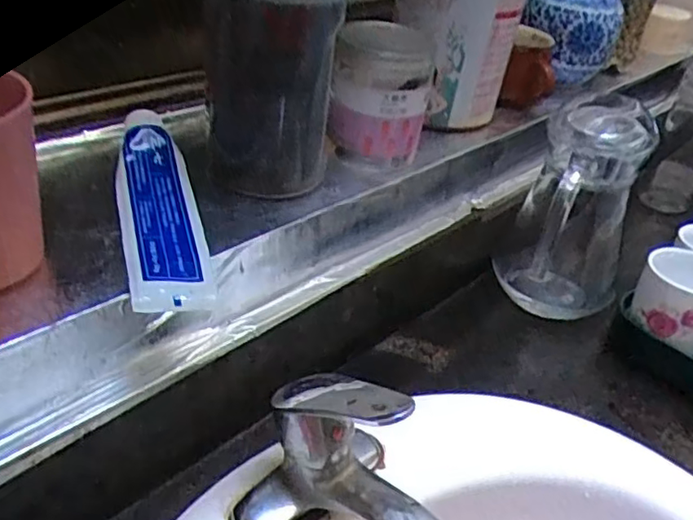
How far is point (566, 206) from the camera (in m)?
0.592
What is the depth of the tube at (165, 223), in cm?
44.7
